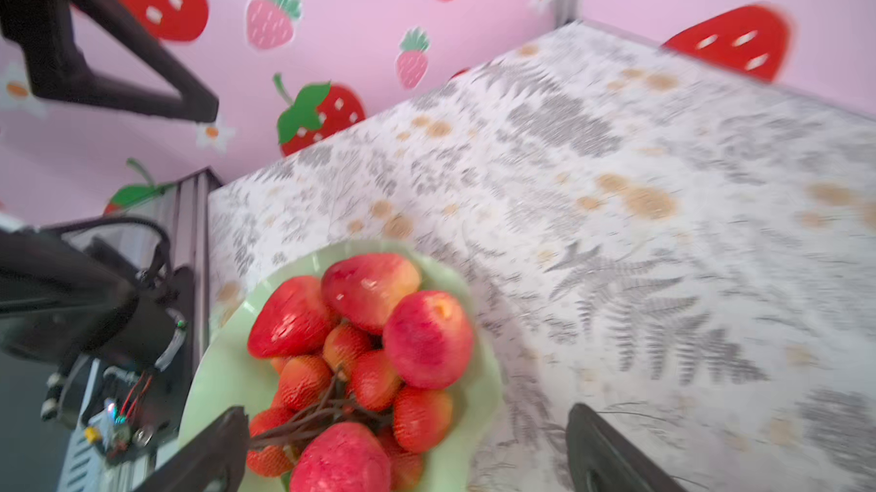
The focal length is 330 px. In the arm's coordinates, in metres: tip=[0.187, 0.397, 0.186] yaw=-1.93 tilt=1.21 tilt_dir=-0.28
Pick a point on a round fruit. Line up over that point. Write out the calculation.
Round fruit: at (421, 406)
Where the gripper would land: (448, 487)
Offset right in the picture ≈ -0.012 m
Offset up in the picture ≈ 0.037 m
Picture right, in the arm's axes = (cos(yaw), sin(yaw)) = (cos(-1.93), sin(-1.93)) = (-0.352, -0.936)
Picture up, in the arm's axes = (-sin(yaw), cos(yaw)) = (0.936, -0.352)
Move = offset right × picture right + offset up × picture up = -0.012 × (-0.352, -0.936) + 0.037 × (0.936, -0.352) = (0.039, -0.002) m
Goal = tip + move = (0.187, 0.397) + (0.039, -0.002) = (0.226, 0.395) m
Distance to move = √(0.039² + (-0.002)²) = 0.039 m
Lined up before the move (within 0.02 m)? 0.039 ≥ 0.02, so no
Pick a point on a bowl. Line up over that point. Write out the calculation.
Bowl: at (233, 379)
Where the gripper would land: (448, 487)
Offset right in the picture ≈ -0.166 m
Offset up in the picture ≈ 0.073 m
Picture right, in the arm's axes = (cos(yaw), sin(yaw)) = (cos(-1.93), sin(-1.93)) = (-0.352, -0.936)
Picture up, in the arm's axes = (-sin(yaw), cos(yaw)) = (0.936, -0.352)
Move = offset right × picture right + offset up × picture up = -0.166 × (-0.352, -0.936) + 0.073 × (0.936, -0.352) = (0.127, 0.130) m
Goal = tip + move = (0.187, 0.397) + (0.127, 0.130) = (0.314, 0.527) m
Distance to move = √(0.127² + 0.130²) = 0.182 m
Lined up before the move (within 0.02 m)? 0.182 ≥ 0.02, so no
